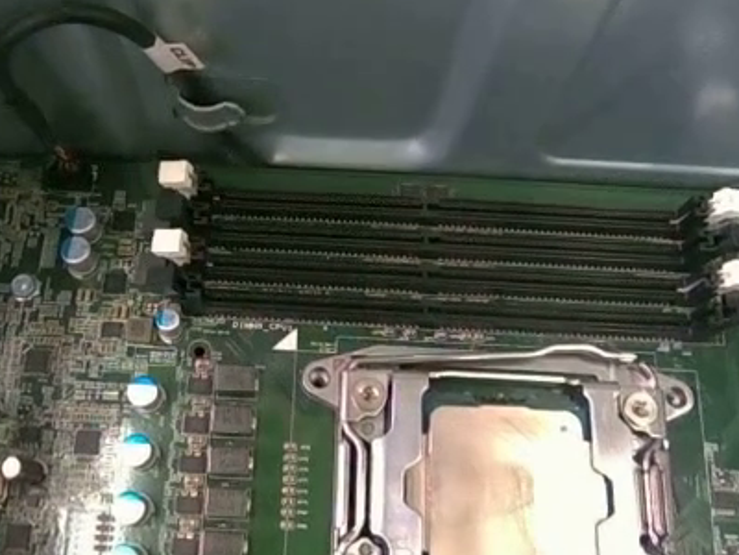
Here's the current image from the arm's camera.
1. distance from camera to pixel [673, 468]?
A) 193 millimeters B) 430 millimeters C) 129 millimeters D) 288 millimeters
A)
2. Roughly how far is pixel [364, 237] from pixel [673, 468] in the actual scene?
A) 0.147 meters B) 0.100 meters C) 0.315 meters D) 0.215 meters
B)
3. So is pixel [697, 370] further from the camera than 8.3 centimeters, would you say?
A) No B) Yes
B)
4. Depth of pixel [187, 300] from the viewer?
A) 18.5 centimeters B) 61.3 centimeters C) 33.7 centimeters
A)
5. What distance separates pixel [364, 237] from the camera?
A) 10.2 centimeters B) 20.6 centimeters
B)
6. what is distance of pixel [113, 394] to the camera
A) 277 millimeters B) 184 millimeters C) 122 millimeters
B)
